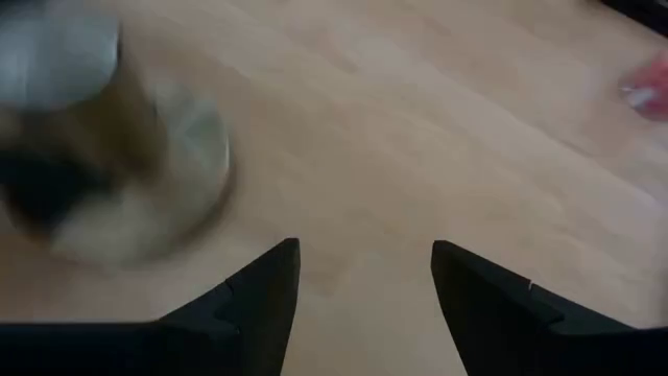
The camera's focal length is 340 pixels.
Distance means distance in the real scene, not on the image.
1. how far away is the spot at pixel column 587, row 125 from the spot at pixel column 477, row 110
3.4 in
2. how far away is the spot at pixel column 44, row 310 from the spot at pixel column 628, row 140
14.9 in
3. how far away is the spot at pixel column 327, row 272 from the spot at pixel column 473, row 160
4.8 in
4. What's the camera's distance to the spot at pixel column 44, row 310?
6.4 in
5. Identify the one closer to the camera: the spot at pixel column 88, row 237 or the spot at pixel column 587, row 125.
the spot at pixel column 88, row 237
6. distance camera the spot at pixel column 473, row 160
9.0 in
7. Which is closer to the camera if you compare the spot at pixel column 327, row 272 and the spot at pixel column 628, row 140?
the spot at pixel column 327, row 272
